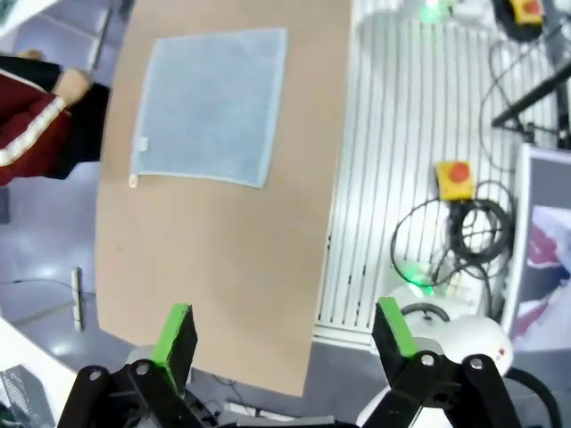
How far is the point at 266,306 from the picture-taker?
651 millimetres

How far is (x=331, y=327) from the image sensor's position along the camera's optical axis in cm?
76.3

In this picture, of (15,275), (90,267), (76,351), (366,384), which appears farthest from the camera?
(15,275)

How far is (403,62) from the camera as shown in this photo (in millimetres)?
667

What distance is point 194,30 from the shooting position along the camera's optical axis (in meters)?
0.655

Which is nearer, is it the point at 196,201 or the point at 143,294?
the point at 196,201

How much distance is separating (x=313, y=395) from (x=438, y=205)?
136.7cm

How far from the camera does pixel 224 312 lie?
0.678 meters

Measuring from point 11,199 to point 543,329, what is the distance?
3.581m

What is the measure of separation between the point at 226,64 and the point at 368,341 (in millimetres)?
722

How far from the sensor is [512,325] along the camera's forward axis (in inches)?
22.90

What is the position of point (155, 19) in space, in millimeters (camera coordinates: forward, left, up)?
(684, 334, 526)

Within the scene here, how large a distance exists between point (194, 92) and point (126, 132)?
21.1 centimetres

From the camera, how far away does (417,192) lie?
68.6 centimetres

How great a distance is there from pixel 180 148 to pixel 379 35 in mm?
546

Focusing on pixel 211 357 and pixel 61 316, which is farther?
pixel 61 316

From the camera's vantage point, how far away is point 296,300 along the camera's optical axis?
0.633m

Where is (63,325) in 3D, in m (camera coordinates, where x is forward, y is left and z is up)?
(2.112, 1.792, -0.860)

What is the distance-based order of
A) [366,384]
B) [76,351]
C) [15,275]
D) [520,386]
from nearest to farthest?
[520,386] → [366,384] → [76,351] → [15,275]

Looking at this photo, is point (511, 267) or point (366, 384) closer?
point (511, 267)

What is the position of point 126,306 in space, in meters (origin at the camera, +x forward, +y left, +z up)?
(0.756, 0.410, -0.224)

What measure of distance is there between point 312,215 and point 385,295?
10.82 inches

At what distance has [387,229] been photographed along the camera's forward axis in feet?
2.330
